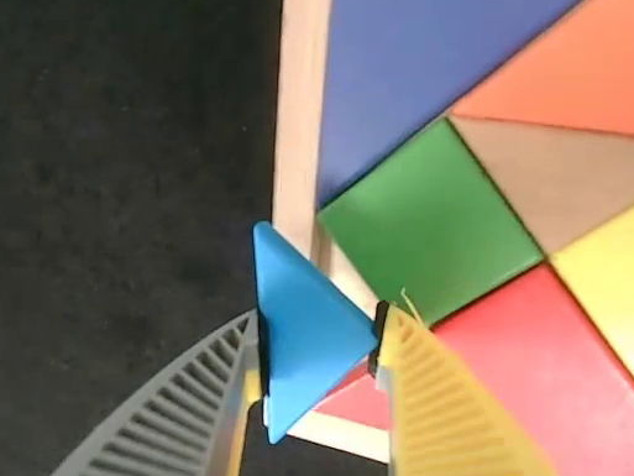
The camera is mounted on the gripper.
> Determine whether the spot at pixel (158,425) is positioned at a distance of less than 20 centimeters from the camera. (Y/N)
Y
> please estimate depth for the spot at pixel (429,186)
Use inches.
5.0 inches
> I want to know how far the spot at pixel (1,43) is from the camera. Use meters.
0.180 meters
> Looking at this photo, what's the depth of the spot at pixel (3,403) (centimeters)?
22.3 centimeters
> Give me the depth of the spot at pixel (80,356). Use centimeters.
20.2 centimeters
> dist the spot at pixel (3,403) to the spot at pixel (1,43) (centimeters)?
13.6 centimeters
